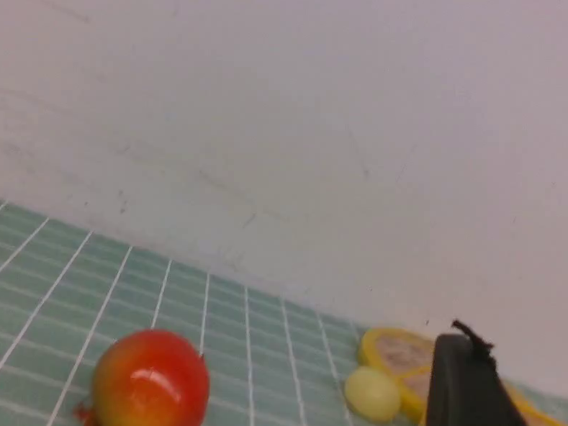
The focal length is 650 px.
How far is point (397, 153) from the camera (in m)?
0.665
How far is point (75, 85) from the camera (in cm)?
61.0
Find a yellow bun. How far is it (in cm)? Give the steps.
Location: (371, 394)
Endpoints: (344, 381), (400, 409)
Apparent size = √((400 − 344)² + (409 − 381)²) = 63 px
Real size ≈ 5.3 cm
Depth = focal length × real size / apparent size = 650 × 5.3 / 63 = 54.7 cm
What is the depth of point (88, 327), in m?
0.520
